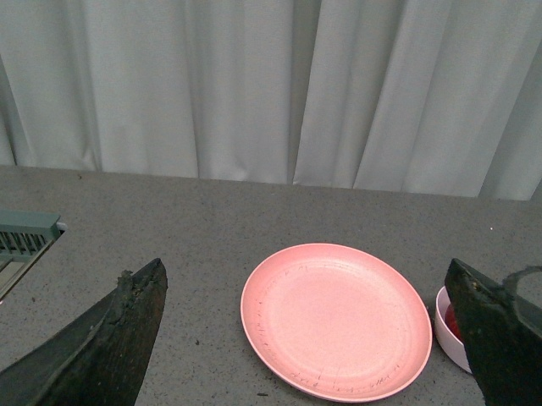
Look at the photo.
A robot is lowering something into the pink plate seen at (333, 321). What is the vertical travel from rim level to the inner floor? 0.9 inches
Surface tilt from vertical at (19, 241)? 0 deg
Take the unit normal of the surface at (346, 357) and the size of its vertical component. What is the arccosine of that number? 2 deg
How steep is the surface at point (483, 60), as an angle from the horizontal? 87 deg
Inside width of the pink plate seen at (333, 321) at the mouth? 8.4 inches
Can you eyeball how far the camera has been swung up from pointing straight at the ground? 57 deg
